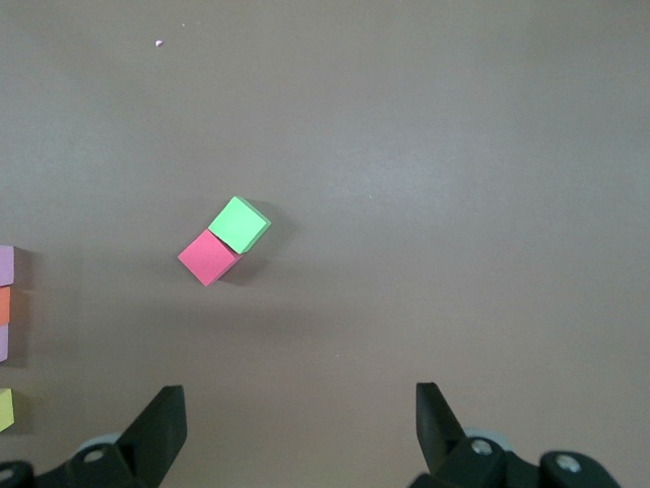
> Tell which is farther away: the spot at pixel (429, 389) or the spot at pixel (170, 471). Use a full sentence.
Measured from the camera, the farther of the spot at pixel (429, 389) and the spot at pixel (170, 471) is the spot at pixel (170, 471).
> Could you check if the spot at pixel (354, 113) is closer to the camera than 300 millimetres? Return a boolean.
false
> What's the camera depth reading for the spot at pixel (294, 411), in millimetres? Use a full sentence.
Measured from the camera, the spot at pixel (294, 411) is 639 millimetres away.
